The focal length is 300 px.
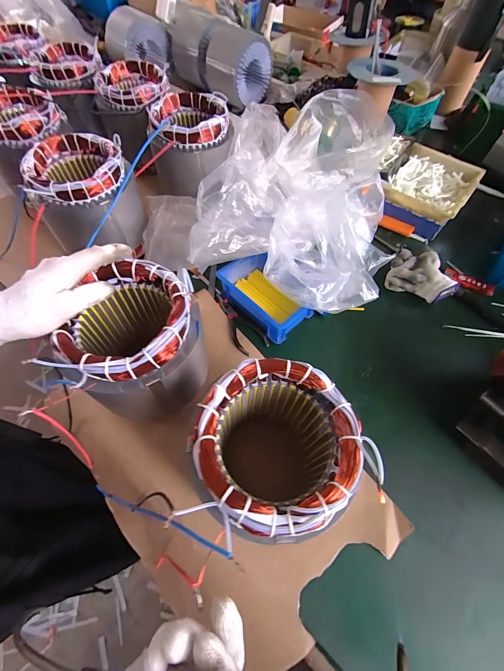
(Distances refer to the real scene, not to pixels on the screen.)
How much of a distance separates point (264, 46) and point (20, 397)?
1.508 meters

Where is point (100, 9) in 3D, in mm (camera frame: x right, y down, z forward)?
(-563, -1211, 1110)

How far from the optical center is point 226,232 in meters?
0.435

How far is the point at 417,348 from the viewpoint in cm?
47.1

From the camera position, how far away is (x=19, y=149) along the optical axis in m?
0.520

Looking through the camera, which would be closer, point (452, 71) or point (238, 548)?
point (238, 548)

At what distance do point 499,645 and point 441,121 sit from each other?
1.137m

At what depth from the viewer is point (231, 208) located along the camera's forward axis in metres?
0.420

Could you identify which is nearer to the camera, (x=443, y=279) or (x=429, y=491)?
(x=429, y=491)

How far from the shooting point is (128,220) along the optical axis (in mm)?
505

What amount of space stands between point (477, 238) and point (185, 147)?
64.1cm

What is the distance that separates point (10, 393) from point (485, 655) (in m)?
1.490

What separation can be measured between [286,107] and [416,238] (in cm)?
56.1

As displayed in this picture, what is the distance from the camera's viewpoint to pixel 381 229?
62.4cm

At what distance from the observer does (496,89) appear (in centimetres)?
65.6

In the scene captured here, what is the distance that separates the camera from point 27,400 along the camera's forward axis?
125.3cm

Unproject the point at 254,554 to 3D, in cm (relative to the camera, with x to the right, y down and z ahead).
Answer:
(0.3, 25.1, 34.3)

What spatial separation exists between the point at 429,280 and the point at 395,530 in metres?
0.386

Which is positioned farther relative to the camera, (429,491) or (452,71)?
(452,71)

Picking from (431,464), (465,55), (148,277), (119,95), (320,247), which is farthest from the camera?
(465,55)

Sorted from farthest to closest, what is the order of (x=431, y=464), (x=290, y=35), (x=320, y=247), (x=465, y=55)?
(x=290, y=35)
(x=465, y=55)
(x=320, y=247)
(x=431, y=464)

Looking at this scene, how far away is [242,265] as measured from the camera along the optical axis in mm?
510

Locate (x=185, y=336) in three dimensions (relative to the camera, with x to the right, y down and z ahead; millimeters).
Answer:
(-72, 1, 324)
